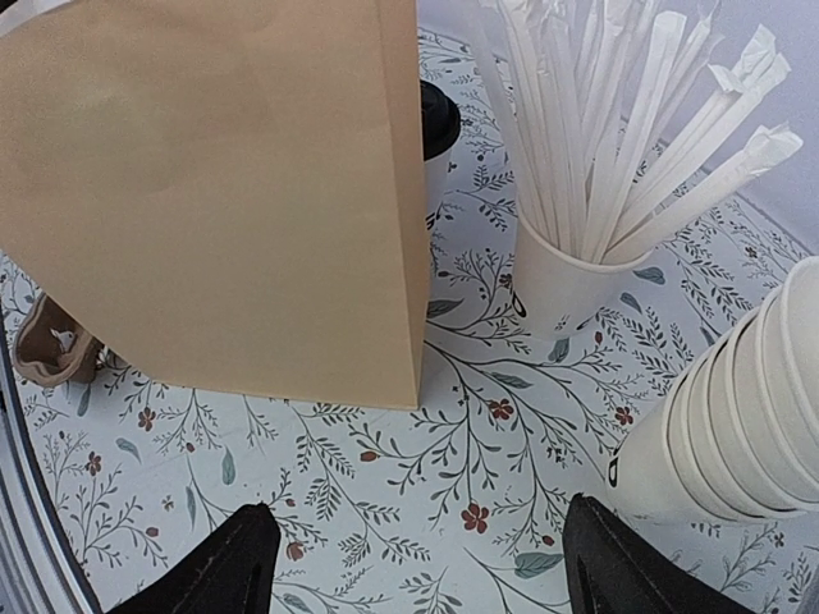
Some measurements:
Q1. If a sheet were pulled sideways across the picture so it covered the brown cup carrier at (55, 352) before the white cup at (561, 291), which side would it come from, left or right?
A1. Left.

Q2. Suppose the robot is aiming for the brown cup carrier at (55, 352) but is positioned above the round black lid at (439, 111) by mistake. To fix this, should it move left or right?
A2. Left.

